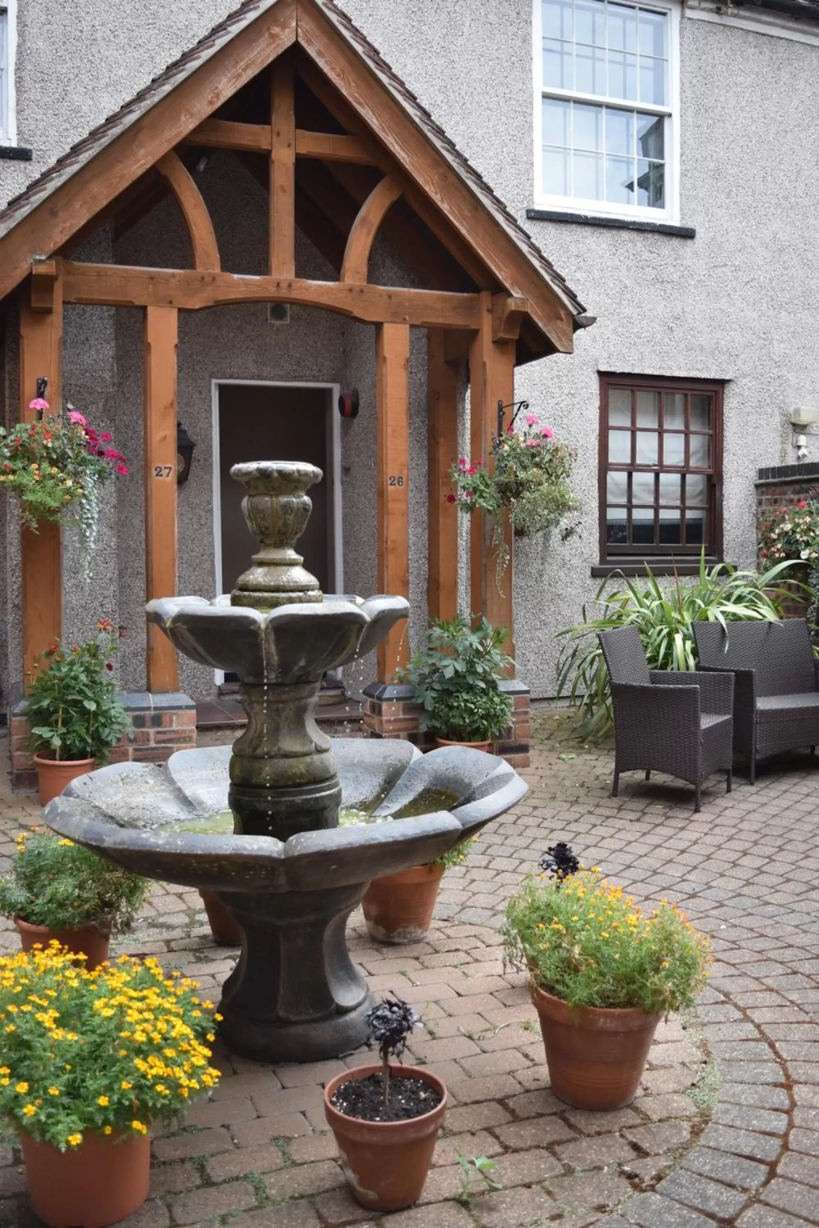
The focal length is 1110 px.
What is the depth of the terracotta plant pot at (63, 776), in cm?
636.3
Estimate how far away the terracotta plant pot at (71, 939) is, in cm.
384.4
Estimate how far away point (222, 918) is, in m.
4.410
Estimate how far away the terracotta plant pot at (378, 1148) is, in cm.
270.3
